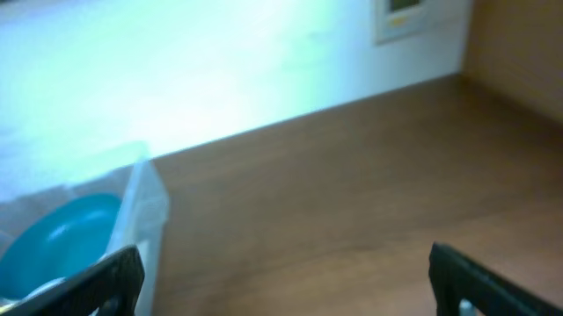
Q: I need to know if point (389, 298) is closer than 0.2 m to the camera.
A: nope
Q: Can you measure point (471, 192) to point (507, 111)? [m] Use a full sentence.
A: distance from point (471, 192) to point (507, 111) is roughly 0.258 m
Q: what is distance of point (143, 197) to the camera
[m] Use a full sentence.
A: The picture puts point (143, 197) at a depth of 0.486 m.
